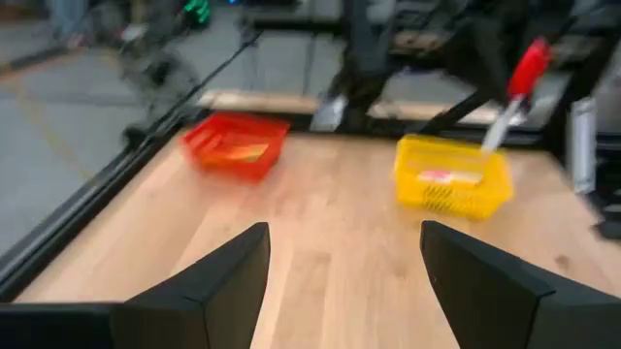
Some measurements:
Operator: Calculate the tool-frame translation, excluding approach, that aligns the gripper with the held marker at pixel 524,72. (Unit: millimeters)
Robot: 152 mm right, 50 mm up
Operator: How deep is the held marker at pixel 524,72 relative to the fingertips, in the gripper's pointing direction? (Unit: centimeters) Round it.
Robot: roughly 16 cm
